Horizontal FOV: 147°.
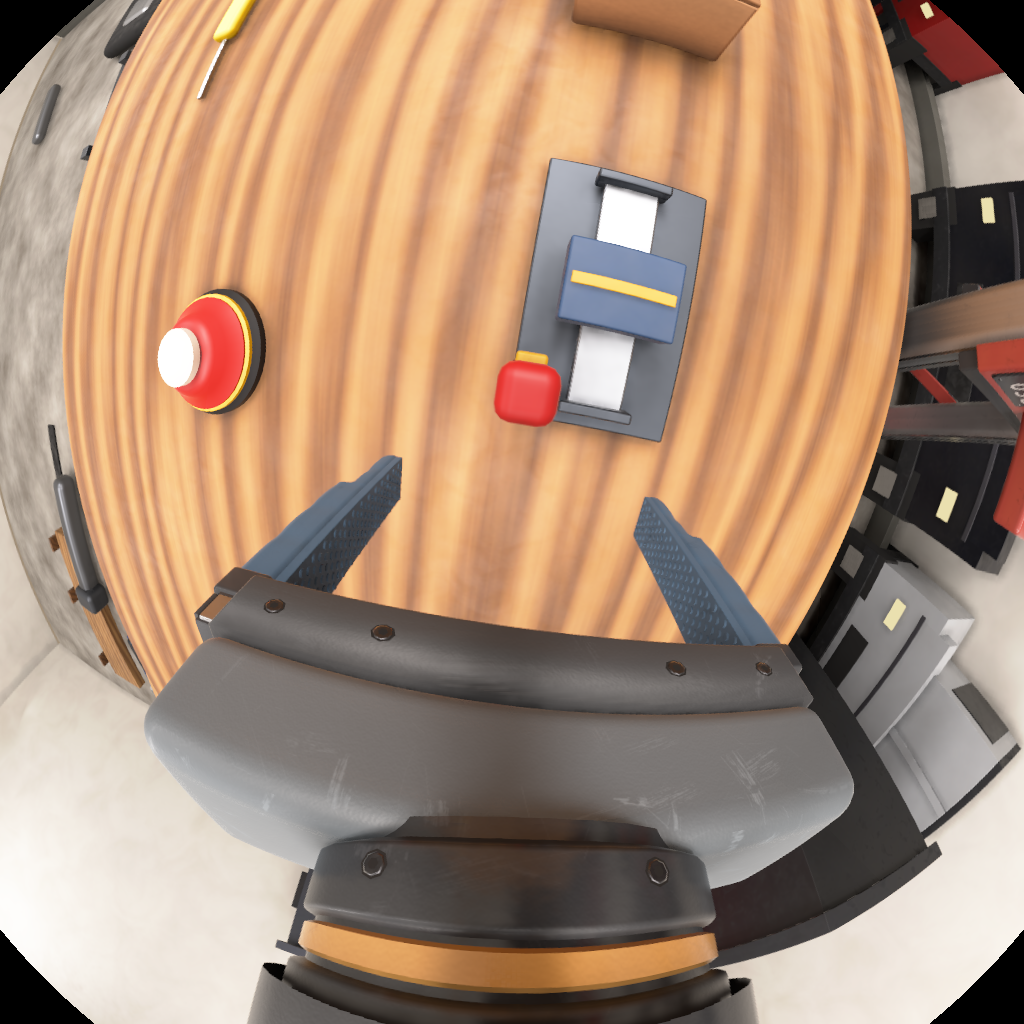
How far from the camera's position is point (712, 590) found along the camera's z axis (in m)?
0.12

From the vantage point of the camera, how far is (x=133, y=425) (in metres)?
0.30

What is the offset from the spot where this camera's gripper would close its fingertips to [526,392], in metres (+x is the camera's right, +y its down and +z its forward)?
(0.001, -0.042, -0.048)

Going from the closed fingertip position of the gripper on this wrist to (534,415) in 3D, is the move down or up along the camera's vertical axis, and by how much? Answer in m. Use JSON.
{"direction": "up", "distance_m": 0.033}

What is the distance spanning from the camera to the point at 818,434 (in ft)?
0.94

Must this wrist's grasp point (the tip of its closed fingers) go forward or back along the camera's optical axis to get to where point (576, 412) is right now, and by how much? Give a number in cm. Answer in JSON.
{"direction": "forward", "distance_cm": 5.1}

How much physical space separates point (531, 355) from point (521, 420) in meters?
0.04

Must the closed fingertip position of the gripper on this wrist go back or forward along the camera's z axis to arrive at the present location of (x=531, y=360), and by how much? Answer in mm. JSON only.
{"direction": "back", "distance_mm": 23}

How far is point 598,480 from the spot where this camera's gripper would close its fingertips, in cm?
12.5

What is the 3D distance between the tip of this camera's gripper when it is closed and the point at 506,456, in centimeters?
10.7

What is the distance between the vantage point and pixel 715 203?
21.6cm

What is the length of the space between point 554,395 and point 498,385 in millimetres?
24

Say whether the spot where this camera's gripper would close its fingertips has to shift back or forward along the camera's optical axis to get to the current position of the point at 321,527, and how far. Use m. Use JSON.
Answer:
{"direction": "back", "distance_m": 0.087}

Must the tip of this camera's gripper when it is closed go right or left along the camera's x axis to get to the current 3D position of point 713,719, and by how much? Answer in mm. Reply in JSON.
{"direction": "right", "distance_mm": 31}

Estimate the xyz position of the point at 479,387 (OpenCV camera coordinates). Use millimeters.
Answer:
(-24, -93, 287)

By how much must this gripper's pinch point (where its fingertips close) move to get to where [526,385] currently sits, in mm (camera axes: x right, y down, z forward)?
(1, -44, -49)

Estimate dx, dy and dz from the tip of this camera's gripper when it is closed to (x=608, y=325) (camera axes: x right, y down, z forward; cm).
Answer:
(5.4, -10.7, 1.3)

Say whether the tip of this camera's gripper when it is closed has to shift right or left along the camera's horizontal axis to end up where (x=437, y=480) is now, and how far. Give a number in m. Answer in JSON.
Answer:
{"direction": "left", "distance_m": 0.066}

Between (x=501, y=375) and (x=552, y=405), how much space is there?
0.082 ft

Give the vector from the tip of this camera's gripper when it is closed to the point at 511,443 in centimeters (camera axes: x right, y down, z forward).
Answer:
(-0.6, -4.5, 9.6)
